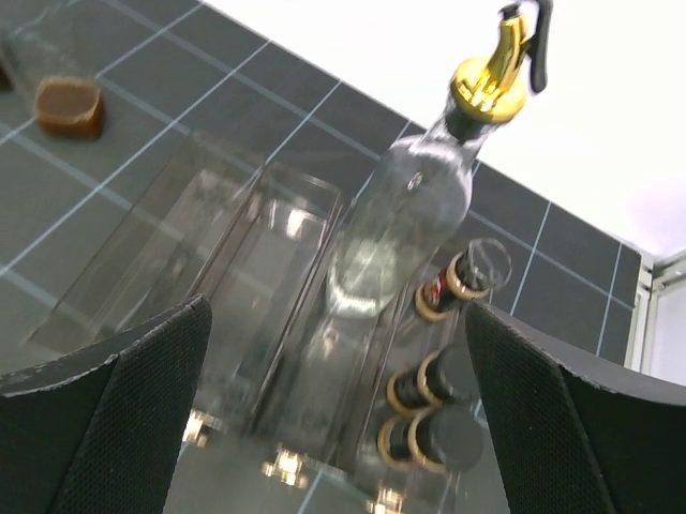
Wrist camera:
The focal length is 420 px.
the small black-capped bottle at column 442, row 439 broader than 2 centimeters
Yep.
